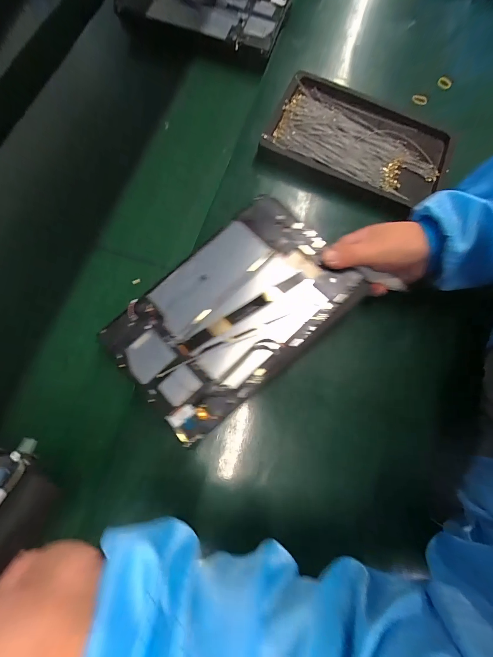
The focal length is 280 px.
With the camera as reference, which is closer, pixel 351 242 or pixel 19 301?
pixel 351 242

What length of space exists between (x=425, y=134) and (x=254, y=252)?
1.043 ft

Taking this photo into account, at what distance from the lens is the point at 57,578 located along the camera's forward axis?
14.9 centimetres

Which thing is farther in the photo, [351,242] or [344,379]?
[344,379]

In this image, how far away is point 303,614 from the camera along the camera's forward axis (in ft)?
0.51

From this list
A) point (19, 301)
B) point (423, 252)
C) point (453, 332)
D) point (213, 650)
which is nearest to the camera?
point (213, 650)

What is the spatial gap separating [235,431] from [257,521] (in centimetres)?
9.5

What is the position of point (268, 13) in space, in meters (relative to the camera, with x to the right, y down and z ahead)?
(0.036, -0.518, 0.453)

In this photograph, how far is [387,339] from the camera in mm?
318

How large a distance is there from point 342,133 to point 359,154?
38mm

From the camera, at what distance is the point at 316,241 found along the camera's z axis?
0.963ft

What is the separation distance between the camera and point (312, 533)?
0.29 meters

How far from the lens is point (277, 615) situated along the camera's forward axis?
0.15m

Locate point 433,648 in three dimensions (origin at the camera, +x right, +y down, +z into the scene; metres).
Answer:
(0.091, 0.157, 0.135)

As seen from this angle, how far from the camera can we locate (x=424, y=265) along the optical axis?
0.908ft

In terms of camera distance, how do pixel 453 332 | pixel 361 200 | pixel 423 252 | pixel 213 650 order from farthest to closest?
pixel 361 200
pixel 453 332
pixel 423 252
pixel 213 650

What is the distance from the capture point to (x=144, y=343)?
280 mm

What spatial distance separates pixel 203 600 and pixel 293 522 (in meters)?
0.17

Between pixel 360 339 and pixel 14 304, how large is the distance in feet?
1.92

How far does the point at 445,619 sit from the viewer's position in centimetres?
14.7

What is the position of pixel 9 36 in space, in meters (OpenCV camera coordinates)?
(-0.410, -0.505, 0.477)

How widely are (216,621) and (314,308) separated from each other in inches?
9.29

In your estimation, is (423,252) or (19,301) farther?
(19,301)
